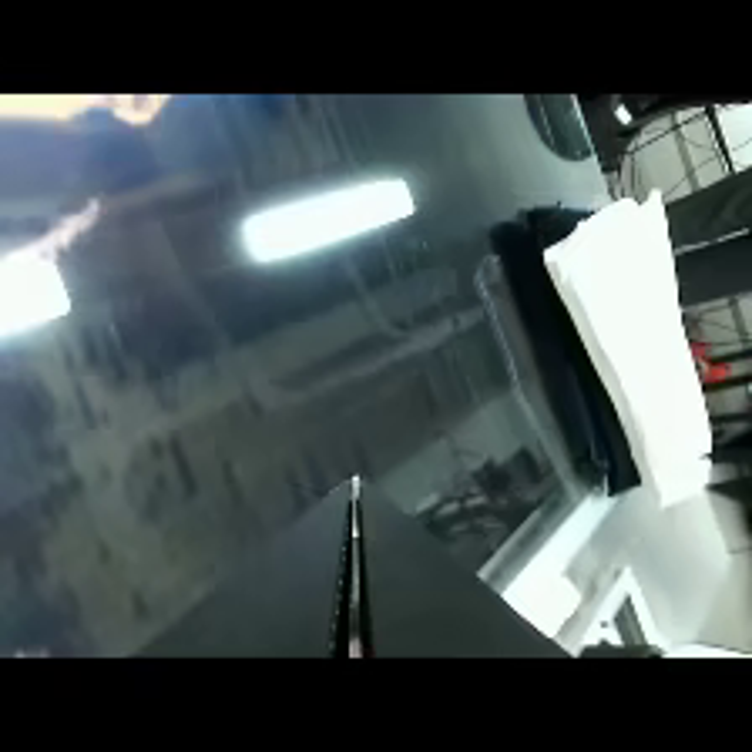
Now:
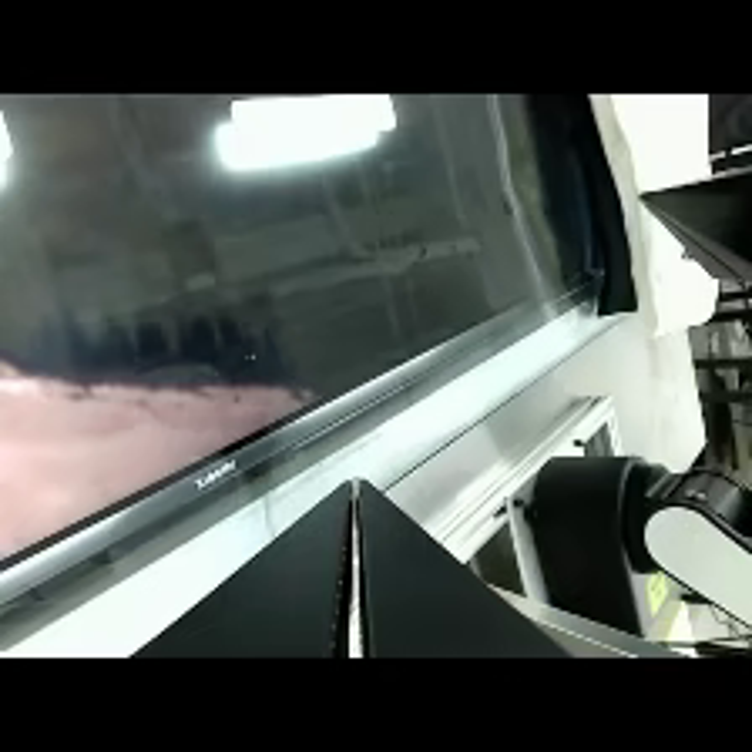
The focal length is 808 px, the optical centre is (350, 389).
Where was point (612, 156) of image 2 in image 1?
[599, 369]
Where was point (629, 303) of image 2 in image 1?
[633, 479]
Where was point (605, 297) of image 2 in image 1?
[613, 478]
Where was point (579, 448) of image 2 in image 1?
[605, 628]
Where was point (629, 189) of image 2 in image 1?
[617, 394]
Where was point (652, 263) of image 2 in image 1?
[647, 449]
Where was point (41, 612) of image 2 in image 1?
out of view
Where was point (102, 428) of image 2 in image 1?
out of view
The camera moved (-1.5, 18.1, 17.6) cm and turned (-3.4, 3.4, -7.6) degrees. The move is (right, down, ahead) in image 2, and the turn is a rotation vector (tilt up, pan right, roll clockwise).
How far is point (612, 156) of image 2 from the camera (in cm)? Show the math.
In image 1: (599, 369)
Lens distortion: small
With the camera's turn undone = (599, 369) rotated by (3.4, -3.4, 7.6) degrees = (552, 351)
Parallax in y = 351 - 156 = 195 px
Pixels from centre = 351 - 389 = -38 px
Depth = (focal length * move down - pixels from centre * move ahead) / parallax = (808 * 18.1 - (-38) * 17.6) / 195 = (14624.8 - (-668.8)) / 195 = 15293.6 / 195 = 78.4 cm
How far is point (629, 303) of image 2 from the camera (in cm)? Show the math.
In image 1: (633, 479)
Lens distortion: small
With the camera's turn undone = (633, 479) rotated by (3.4, -3.4, 7.6) degrees = (568, 462)
Parallax in y = 462 - 303 = 159 px
Pixels from centre = 462 - 389 = 73 px
Depth = (focal length * move down - pixels from centre * move ahead) / parallax = (808 * 18.1 - 73 * 17.6) / 159 = (14624.8 - 1284.8) / 159 = 13340 / 159 = 83.9 cm
